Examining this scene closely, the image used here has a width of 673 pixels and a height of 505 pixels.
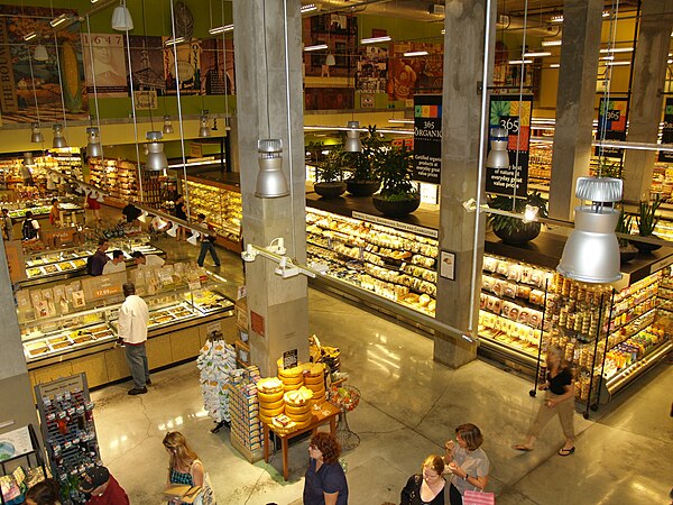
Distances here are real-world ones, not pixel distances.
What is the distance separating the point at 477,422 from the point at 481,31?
5360mm

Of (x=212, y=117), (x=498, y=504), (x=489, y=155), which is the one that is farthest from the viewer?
(x=212, y=117)

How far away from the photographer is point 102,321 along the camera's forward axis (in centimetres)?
874

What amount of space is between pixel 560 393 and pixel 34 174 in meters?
21.6

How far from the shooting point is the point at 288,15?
6.24m

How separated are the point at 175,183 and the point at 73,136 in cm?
501

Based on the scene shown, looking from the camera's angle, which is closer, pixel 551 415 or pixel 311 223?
pixel 551 415

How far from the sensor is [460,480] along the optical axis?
509 centimetres

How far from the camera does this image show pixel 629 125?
1323 centimetres

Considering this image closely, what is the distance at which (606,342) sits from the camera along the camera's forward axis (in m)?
7.48

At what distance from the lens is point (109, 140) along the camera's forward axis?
54.6 feet

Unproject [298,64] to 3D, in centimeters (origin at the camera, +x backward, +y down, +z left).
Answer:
(-645, -220, 44)

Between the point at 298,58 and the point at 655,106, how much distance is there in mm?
10128

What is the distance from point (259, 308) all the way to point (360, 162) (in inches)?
239

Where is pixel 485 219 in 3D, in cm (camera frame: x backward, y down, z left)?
(-841, -51, -227)

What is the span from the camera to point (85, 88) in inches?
642

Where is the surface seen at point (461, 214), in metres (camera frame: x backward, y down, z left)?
(-8.23, -0.56, -1.87)

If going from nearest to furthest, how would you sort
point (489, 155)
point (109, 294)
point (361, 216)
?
1. point (489, 155)
2. point (109, 294)
3. point (361, 216)

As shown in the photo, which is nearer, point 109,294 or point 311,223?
point 109,294

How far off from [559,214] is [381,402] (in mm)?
4729

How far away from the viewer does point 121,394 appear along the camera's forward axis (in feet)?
26.7

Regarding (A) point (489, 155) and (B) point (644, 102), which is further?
(B) point (644, 102)

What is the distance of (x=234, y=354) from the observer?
7.25m
